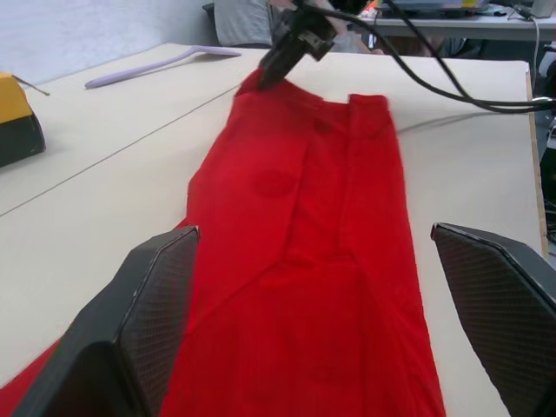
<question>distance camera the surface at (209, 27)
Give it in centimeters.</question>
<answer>Its depth is about 88.9 centimeters.</answer>
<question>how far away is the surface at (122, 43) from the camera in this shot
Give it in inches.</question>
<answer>Approximately 29.0 inches.</answer>
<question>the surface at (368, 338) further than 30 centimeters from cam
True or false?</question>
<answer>False.</answer>
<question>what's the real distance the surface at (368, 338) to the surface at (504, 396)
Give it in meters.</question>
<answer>Just about 0.093 meters.</answer>
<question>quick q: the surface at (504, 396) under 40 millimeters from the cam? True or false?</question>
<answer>False.</answer>
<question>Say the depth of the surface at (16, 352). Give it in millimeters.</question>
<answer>184 millimeters from the camera.</answer>
